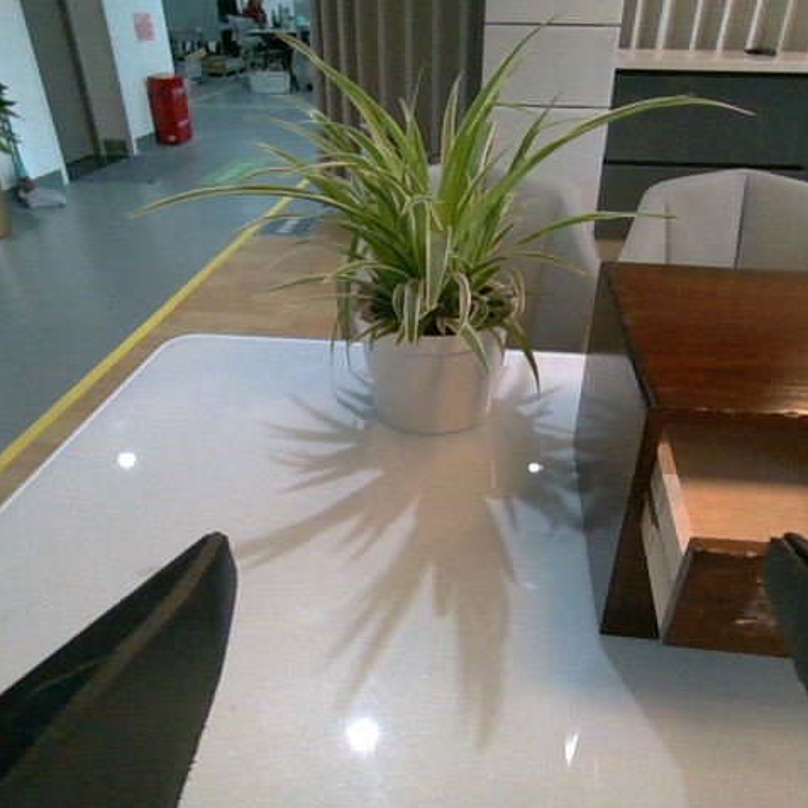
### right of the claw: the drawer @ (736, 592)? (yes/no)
yes

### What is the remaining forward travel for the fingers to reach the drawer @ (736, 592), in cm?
16.5

